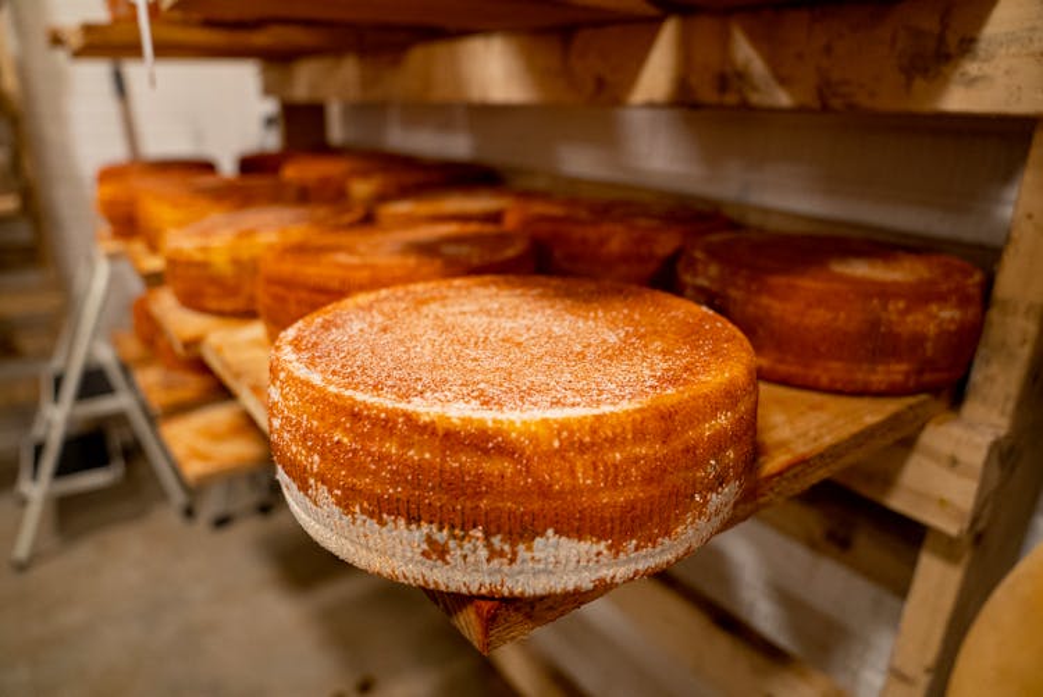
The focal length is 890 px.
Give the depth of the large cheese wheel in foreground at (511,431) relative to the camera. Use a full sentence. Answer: The camera sees the large cheese wheel in foreground at (511,431) at a depth of 1.8 feet.
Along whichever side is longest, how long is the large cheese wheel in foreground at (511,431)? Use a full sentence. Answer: The true length of the large cheese wheel in foreground at (511,431), not its pixel size, is 1.0 feet.
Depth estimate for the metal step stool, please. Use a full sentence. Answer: The metal step stool appears at a camera distance of 6.3 feet.
